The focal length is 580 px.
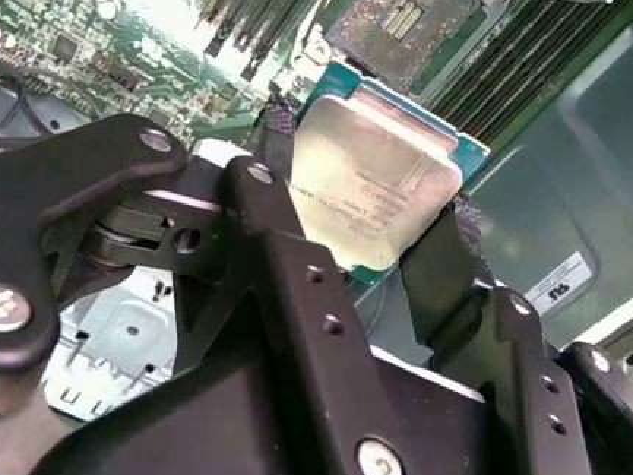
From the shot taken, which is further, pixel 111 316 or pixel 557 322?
pixel 111 316

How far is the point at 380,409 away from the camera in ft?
0.228

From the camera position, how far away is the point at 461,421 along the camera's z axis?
0.285ft

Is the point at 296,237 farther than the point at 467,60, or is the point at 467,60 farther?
the point at 467,60

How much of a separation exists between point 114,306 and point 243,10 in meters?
0.158

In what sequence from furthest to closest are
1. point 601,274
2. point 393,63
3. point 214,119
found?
1. point 214,119
2. point 393,63
3. point 601,274

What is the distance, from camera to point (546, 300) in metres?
0.236

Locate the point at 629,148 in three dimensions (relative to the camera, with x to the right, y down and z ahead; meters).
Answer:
(0.131, -0.037, 0.241)

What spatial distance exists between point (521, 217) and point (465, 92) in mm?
71

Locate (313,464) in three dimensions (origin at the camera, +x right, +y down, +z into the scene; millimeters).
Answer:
(0, 24, 62)

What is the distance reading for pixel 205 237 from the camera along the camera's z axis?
0.346ft

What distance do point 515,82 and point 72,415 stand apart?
1.017 ft

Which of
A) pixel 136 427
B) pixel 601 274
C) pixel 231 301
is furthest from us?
pixel 601 274

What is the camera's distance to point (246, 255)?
0.092 metres

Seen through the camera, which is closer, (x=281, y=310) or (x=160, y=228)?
(x=281, y=310)

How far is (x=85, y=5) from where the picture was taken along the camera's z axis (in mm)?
284

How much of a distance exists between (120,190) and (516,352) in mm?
71

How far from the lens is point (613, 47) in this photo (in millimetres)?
283

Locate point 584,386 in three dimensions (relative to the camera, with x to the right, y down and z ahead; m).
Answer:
(0.050, 0.028, 0.108)

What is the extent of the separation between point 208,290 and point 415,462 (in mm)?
57

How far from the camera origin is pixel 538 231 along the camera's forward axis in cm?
26.3

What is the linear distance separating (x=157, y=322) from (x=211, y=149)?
0.193m

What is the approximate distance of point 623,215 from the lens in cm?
22.3
